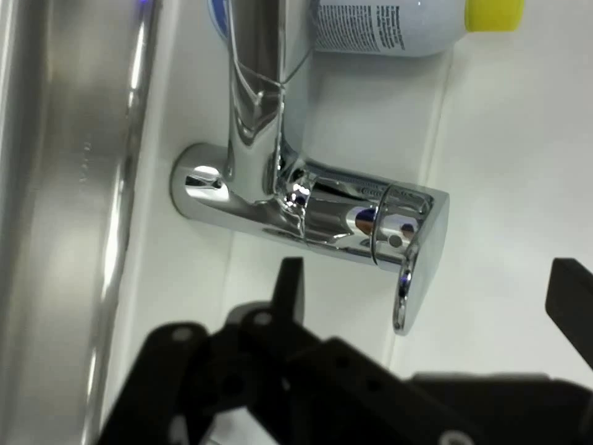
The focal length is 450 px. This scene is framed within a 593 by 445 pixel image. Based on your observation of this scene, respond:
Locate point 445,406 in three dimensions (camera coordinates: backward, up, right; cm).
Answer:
(-7.5, -3.2, 2.6)

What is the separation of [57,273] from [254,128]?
0.680 feet

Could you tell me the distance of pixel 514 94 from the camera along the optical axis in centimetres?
30.0

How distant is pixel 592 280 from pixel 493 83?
0.713ft

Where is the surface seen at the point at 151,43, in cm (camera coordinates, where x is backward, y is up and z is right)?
(-32.5, 12.4, -9.9)

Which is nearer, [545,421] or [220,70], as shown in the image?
[545,421]

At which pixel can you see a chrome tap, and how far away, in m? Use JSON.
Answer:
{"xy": [336, 209], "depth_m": 0.269}

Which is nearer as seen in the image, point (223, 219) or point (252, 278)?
point (223, 219)

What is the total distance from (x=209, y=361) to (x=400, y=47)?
0.783 ft

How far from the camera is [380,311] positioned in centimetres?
34.7

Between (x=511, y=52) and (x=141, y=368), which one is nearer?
(x=141, y=368)

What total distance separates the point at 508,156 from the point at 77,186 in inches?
12.05

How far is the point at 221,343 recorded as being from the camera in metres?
0.115

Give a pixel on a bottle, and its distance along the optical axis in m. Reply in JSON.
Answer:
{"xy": [374, 28], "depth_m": 0.277}

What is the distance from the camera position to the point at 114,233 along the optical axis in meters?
0.345

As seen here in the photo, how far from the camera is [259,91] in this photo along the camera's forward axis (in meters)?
0.218

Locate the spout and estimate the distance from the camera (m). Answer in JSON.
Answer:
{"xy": [259, 124], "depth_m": 0.237}

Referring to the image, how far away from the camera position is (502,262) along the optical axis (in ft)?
1.017

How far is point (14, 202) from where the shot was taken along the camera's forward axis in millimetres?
332

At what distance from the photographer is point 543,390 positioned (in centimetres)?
8.8
